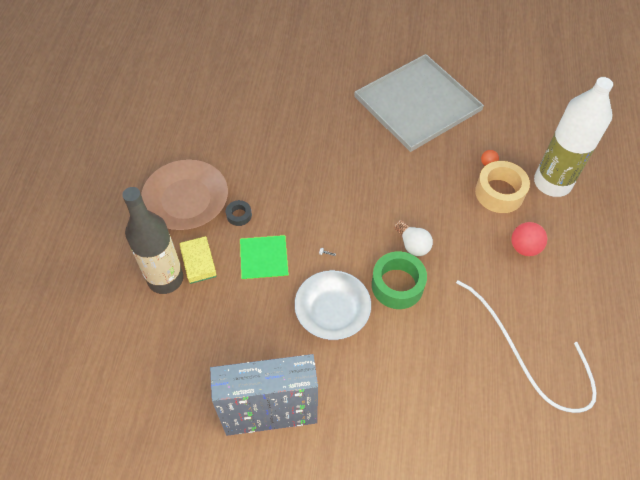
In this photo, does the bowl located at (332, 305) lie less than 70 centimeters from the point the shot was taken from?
no

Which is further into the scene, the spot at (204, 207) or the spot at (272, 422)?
the spot at (204, 207)

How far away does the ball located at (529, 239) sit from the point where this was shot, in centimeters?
approx. 135 centimeters

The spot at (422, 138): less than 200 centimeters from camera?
yes

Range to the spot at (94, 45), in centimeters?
approx. 173 centimeters

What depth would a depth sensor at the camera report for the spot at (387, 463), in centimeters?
approx. 117 centimeters

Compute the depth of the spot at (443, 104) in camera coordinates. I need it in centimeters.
approx. 163 centimeters

